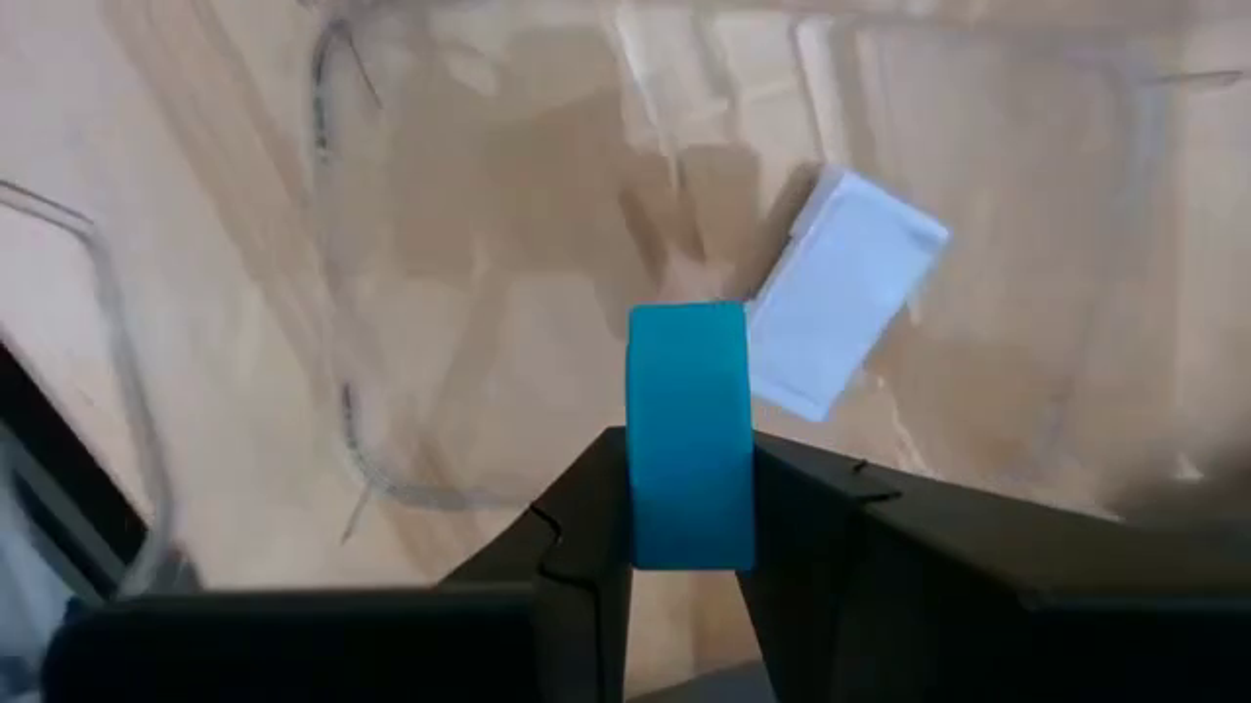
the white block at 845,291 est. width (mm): 35
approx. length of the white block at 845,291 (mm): 63
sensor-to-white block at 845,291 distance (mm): 167
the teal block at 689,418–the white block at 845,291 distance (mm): 98
